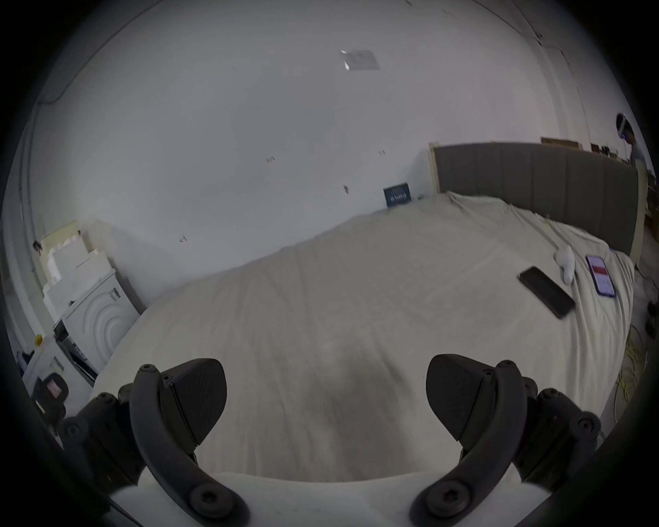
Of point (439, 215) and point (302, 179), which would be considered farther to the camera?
point (302, 179)

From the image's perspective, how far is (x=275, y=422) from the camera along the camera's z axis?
23.9 cm

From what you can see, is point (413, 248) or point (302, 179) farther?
point (302, 179)

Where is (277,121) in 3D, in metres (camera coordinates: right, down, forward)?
(-0.271, -0.735, 0.809)

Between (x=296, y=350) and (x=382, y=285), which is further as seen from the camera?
(x=382, y=285)

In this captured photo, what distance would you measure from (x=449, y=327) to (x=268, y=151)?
3.413 ft

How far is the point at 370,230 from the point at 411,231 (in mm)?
192

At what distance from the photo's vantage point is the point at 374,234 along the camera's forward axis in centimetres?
76.8

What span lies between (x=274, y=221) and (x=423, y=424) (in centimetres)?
103.0

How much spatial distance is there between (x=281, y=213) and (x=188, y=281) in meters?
0.727

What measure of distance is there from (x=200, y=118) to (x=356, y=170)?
3.009 ft

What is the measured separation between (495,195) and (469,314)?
0.705m

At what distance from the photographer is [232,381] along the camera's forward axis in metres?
0.326

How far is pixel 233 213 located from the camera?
0.945 m

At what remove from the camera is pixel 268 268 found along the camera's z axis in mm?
802

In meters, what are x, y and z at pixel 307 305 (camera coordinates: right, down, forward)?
(-0.057, 0.107, 0.494)

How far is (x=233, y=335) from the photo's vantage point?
0.458m

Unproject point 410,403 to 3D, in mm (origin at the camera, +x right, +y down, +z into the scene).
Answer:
(116, 200, 218)

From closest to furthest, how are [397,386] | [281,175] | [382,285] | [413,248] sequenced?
[397,386]
[382,285]
[413,248]
[281,175]

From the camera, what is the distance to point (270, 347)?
1.290 feet

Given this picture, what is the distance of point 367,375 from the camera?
28.3cm

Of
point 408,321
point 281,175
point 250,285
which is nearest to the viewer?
point 408,321

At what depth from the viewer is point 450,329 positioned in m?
0.301
